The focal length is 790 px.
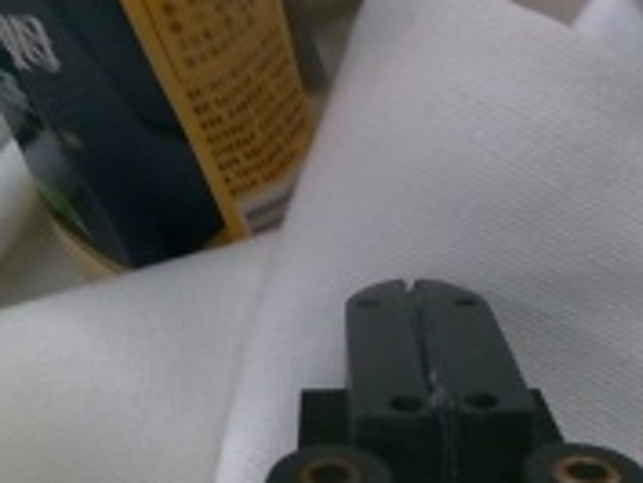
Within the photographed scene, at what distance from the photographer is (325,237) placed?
0.325 feet

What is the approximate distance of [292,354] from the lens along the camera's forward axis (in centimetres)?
9.6

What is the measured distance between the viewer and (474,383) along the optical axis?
0.08 m

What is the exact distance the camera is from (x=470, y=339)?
85 millimetres

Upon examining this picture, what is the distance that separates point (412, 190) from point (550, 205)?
0.055ft

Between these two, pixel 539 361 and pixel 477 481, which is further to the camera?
pixel 539 361

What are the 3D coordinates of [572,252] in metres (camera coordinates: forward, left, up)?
(0.095, -0.031, -0.001)

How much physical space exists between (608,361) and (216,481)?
5.0cm

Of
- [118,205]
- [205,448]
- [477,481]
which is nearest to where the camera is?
[477,481]

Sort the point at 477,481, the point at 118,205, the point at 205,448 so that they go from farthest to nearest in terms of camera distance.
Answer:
the point at 118,205
the point at 205,448
the point at 477,481

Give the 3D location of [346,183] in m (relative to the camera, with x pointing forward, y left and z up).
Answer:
(0.101, -0.003, 0.007)

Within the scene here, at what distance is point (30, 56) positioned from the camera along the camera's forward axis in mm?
103

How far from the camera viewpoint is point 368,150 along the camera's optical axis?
10.5 cm

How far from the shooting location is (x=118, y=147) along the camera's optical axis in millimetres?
117

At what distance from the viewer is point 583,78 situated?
0.10 metres

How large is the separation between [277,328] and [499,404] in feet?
0.10

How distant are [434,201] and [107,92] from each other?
0.05m

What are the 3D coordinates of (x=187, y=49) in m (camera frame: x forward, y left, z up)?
(0.106, 0.017, 0.025)

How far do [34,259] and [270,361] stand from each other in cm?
7.9

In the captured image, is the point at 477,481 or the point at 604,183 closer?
the point at 477,481

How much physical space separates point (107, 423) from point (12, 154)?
7.4cm

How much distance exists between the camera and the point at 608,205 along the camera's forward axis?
9.6cm
